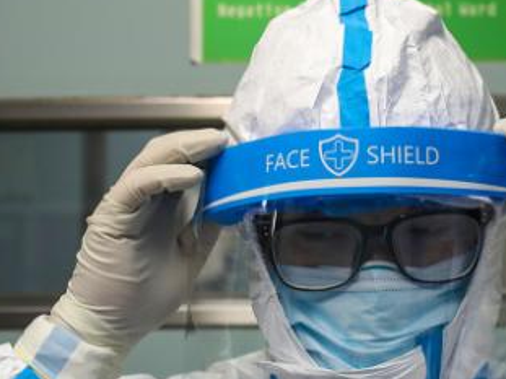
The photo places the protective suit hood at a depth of 56 cm.
